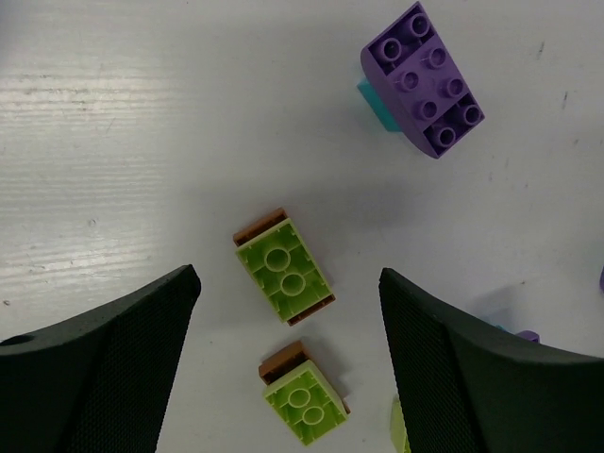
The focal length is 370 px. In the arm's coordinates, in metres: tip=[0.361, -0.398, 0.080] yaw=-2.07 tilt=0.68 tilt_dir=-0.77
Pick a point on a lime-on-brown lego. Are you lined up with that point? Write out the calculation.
Lime-on-brown lego: at (282, 267)
Spot straight below the gripper: (274, 249)
Gap right in the picture ~ 0.003 m
Gap up in the picture ~ -0.008 m
Picture right, in the arm's axes = (cos(yaw), sin(yaw)) = (cos(-2.07), sin(-2.07)) = (-0.479, -0.878)
Picture up, in the arm's axes = (-sin(yaw), cos(yaw)) = (0.878, -0.479)
Move = gap right * picture right + gap up * picture up = 0.003 * (-0.479, -0.878) + (-0.008) * (0.878, -0.479) = (-0.008, 0.001) m
Target = tip + move = (0.361, -0.398) + (-0.008, 0.001) = (0.353, -0.397) m
Length of the move = sqrt((-0.008)**2 + 0.001**2) = 0.008 m
Lined up (within 0.02 m)? 0.008 < 0.02, so yes
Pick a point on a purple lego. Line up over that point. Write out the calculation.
Purple lego: at (422, 79)
Spot straight below the gripper: (274, 249)
Gap right in the picture ~ 0.066 m
Gap up in the picture ~ 0.080 m
Picture right, in the arm's axes = (cos(yaw), sin(yaw)) = (cos(-2.07), sin(-2.07)) = (-0.479, -0.878)
Picture up, in the arm's axes = (-sin(yaw), cos(yaw)) = (0.878, -0.479)
Move = gap right * picture right + gap up * picture up = 0.066 * (-0.479, -0.878) + 0.080 * (0.878, -0.479) = (0.039, -0.096) m
Target = tip + move = (0.361, -0.398) + (0.039, -0.096) = (0.400, -0.494) m
Length of the move = sqrt(0.039**2 + (-0.096)**2) = 0.104 m
Lined up before moving (within 0.02 m)? 0.104 >= 0.02, so no
